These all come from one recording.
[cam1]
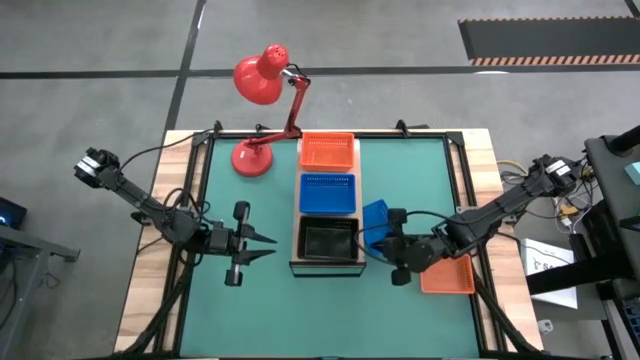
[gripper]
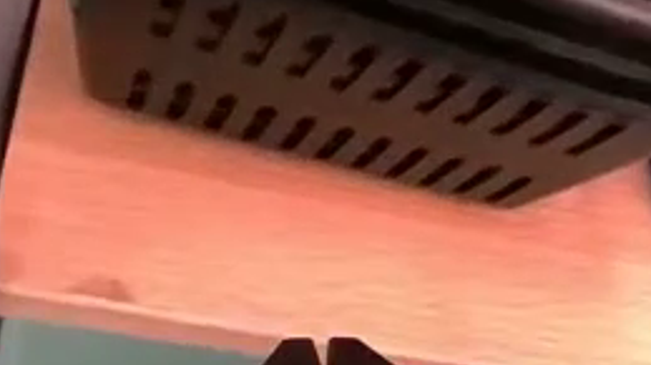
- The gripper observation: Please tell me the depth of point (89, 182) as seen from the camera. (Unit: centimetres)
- roughly 13.1 cm
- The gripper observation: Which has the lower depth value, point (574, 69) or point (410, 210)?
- point (574, 69)
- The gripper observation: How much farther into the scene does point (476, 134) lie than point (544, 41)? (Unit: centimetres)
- roughly 2.2 cm
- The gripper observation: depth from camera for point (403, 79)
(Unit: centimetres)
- roughly 11.9 cm
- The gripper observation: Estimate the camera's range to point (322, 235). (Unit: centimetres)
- roughly 14.4 cm
